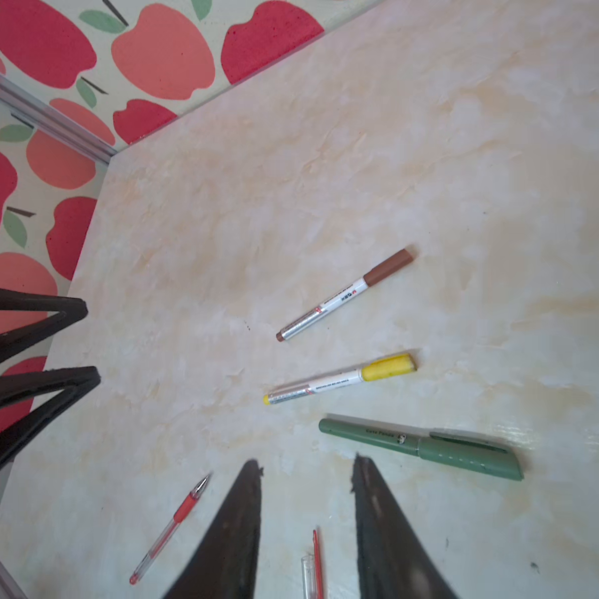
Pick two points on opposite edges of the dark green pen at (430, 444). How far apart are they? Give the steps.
Real span ≈ 13.4 cm
Edge pixels: (322, 419), (519, 465)
Span in pixels = √((519 - 322)² + (465 - 419)²) = 202 px
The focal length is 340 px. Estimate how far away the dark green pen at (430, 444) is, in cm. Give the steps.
Distance = focal length × real span / span in pixels = 340 × 13.4 / 202 = 22.6 cm
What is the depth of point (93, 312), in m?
0.58
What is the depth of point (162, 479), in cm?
36.7
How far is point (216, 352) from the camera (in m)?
0.38
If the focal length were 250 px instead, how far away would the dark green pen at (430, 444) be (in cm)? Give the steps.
Distance = focal length × real span / span in pixels = 250 × 13.4 / 202 = 16.6 cm
